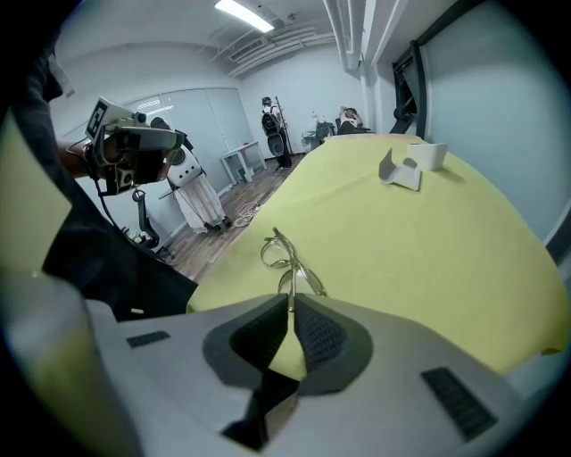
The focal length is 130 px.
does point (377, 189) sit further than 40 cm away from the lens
Nope.
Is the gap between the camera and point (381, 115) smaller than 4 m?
Yep.
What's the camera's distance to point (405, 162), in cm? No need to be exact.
32 cm.
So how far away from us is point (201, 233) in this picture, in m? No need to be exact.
1.71 m.
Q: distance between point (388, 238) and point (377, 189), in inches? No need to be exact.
6 in.
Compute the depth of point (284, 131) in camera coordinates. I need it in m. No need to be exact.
2.51 m.
